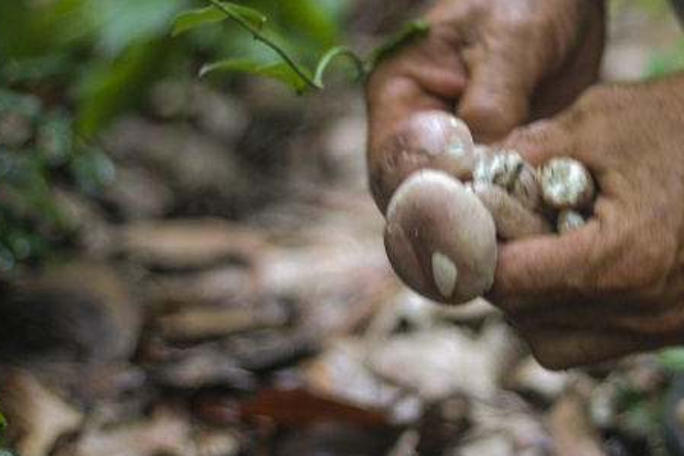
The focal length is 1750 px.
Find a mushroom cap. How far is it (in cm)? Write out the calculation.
Location: (441, 238)
Edge pixels: (412, 174), (469, 299)
Size in pixels = √((469 − 412)² + (299 − 174)²) = 137 px
True size ≈ 6.3 cm
Distance = focal length × true size / size in pixels = 1750 × 6.3 / 137 = 80.5 cm
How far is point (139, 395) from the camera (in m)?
1.027
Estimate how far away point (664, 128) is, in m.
0.829
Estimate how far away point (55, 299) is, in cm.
107.8
